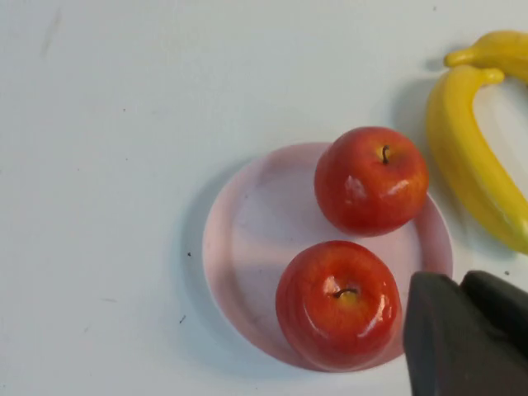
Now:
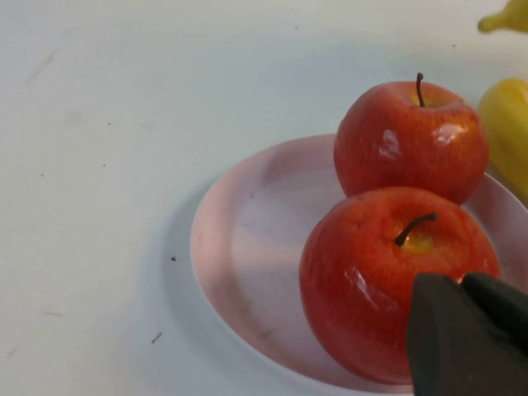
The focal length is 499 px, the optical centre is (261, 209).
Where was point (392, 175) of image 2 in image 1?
[346, 216]
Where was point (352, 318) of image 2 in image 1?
[303, 341]
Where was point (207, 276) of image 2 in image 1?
[214, 275]
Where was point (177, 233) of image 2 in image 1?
[191, 232]
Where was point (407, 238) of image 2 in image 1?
[342, 293]
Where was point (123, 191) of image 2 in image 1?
[147, 191]
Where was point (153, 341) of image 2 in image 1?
[179, 322]
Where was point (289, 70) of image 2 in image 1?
[282, 45]
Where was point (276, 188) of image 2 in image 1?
[266, 190]
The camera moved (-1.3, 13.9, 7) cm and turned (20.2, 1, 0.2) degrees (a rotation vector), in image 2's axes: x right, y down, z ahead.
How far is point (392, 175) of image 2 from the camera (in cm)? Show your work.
Match in image 1: (346, 216)
Lens distortion: small
Without the rotation = (346, 216) rotated by (-20.2, -1, -0.2) degrees = (343, 400)
Parallax in y = 400 - 175 = 225 px
Pixels from centre = 400 - 209 = 191 px
Depth = (focal length * move down - pixels from centre * move ahead) / parallax = (499 * 13.9 - 191 * 7) / 225 = (6936.1 - 1337) / 225 = 5599.1 / 225 = 24.9 cm
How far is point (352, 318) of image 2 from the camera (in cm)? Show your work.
Match in image 1: (303, 341)
Lens distortion: small
Without the rotation = (303, 341) rotated by (-20.2, -1, -0.2) degrees = (302, 558)
Parallax in y = 558 - 318 = 240 px
Pixels from centre = 558 - 209 = 349 px
Depth = (focal length * move down - pixels from centre * move ahead) / parallax = (499 * 13.9 - 349 * 7) / 240 = (6936.1 - 2443) / 240 = 4493.1 / 240 = 18.7 cm
